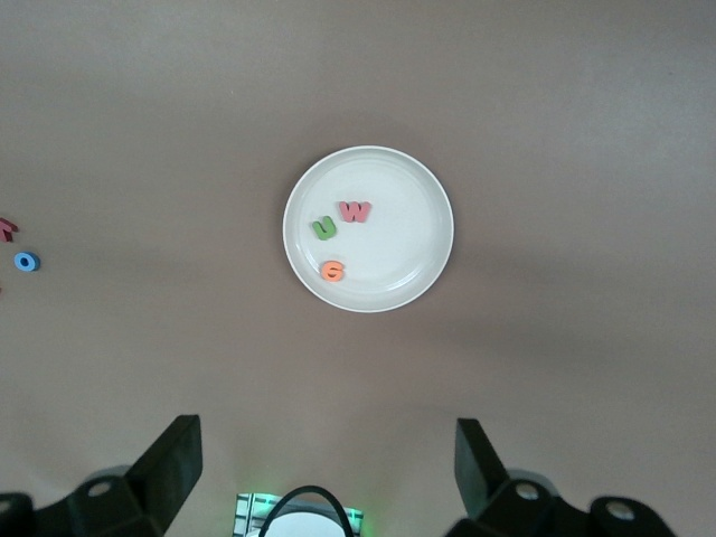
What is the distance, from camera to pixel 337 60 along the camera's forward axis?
0.468 metres

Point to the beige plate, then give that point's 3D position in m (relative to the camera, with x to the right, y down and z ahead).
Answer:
(408, 269), at (0.059, -0.001, 0.537)

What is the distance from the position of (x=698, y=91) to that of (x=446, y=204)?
301mm

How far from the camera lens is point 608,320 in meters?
0.559

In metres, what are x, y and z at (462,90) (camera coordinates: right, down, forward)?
(0.112, -0.199, 0.475)

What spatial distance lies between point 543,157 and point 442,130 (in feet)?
0.398

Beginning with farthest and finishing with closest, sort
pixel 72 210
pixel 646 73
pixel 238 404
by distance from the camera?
pixel 238 404 > pixel 72 210 > pixel 646 73

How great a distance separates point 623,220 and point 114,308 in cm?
65.1

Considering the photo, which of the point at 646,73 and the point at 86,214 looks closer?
the point at 646,73

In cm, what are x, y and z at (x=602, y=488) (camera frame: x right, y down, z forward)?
(36.3, 32.8, 64.5)

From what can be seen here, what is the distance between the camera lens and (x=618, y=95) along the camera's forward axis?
1.559ft

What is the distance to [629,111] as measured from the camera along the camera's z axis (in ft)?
1.575

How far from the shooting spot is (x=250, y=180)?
0.510 metres

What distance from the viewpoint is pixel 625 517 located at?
0.092 metres

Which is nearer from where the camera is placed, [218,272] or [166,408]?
[218,272]

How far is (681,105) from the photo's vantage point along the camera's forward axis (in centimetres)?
47.8

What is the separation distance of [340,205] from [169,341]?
298 mm

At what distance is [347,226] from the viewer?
52.2 centimetres
